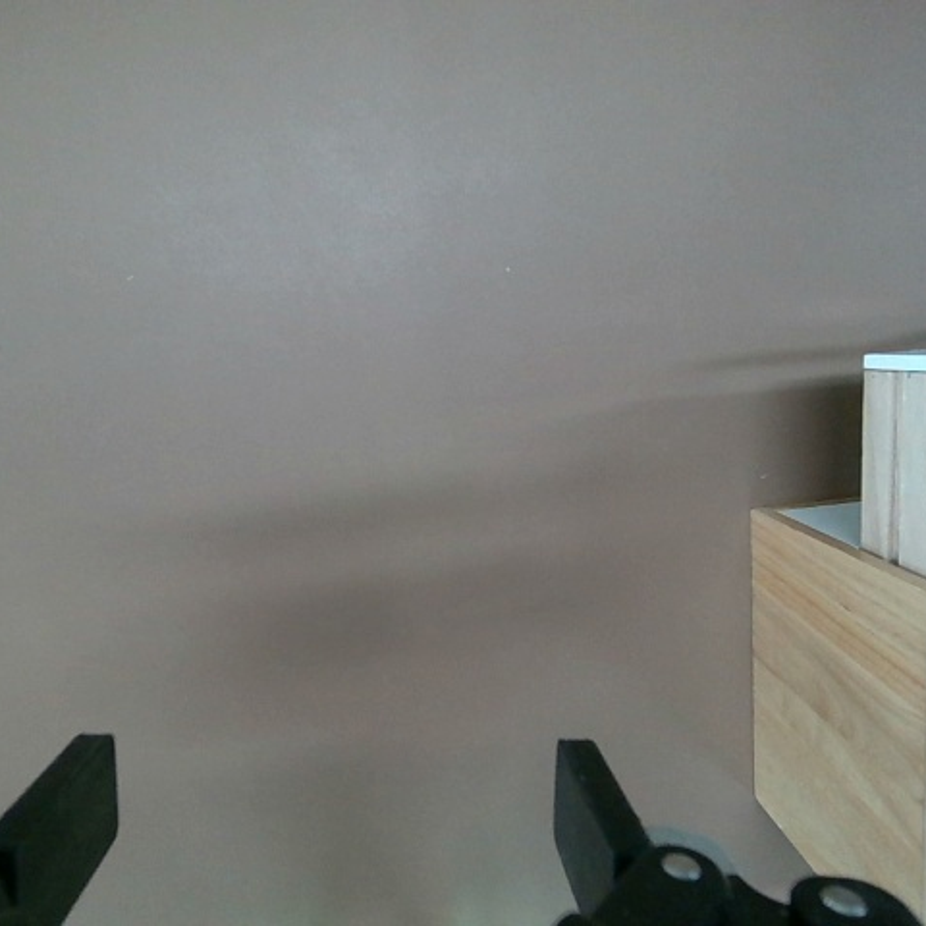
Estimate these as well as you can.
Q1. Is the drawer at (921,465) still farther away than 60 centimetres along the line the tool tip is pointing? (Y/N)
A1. N

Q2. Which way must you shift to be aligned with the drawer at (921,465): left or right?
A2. right

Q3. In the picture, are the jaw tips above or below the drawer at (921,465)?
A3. below

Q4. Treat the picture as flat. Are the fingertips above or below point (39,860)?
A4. above

